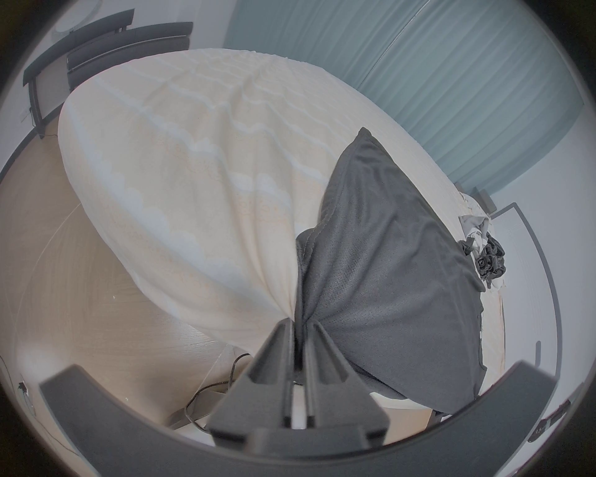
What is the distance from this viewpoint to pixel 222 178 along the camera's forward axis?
120 mm

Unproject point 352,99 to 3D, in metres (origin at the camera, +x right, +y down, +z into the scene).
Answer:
(0.242, -0.603, 0.542)

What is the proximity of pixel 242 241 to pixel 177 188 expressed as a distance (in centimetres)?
6.6

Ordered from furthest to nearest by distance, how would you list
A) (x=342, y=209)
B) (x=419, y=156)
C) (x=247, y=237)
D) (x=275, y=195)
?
(x=419, y=156)
(x=342, y=209)
(x=275, y=195)
(x=247, y=237)

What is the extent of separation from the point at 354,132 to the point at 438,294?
13.89 inches

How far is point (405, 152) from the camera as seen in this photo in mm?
475

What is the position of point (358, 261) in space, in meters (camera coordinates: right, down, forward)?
(0.054, 0.021, 0.135)

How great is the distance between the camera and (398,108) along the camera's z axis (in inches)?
40.41

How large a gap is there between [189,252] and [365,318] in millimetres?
143

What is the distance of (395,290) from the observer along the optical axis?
0.145m

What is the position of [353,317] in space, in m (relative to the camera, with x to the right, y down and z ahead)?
(0.046, 0.063, 0.118)

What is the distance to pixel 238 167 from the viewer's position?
13.2 centimetres

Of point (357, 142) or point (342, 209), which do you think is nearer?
point (342, 209)

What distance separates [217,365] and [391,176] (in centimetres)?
62.6

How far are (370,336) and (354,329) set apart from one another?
0.75 inches

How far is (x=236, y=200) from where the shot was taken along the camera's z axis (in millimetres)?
118

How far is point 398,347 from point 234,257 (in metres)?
0.168

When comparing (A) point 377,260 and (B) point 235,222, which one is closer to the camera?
(B) point 235,222

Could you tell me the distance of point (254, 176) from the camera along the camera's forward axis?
13.5 centimetres

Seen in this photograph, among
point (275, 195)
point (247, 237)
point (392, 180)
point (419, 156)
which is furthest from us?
point (419, 156)

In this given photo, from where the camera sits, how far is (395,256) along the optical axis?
6.40 inches

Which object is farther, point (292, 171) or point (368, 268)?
point (292, 171)

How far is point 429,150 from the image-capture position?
1.140m
